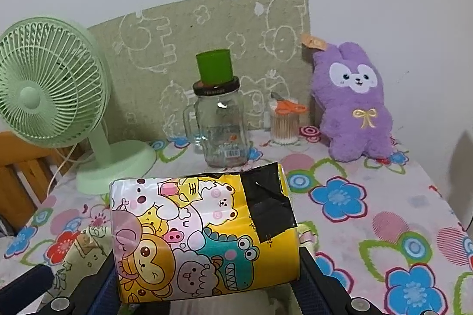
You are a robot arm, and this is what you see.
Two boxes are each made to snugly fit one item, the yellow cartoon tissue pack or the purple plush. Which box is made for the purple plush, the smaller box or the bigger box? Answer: the bigger box
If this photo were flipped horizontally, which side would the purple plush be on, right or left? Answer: left
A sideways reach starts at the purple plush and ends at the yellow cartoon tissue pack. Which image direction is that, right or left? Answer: left
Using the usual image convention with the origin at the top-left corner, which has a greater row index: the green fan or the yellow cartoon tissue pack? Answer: the yellow cartoon tissue pack
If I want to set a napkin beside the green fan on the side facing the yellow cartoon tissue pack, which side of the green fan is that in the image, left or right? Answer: right
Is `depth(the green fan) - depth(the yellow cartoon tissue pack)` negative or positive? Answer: positive
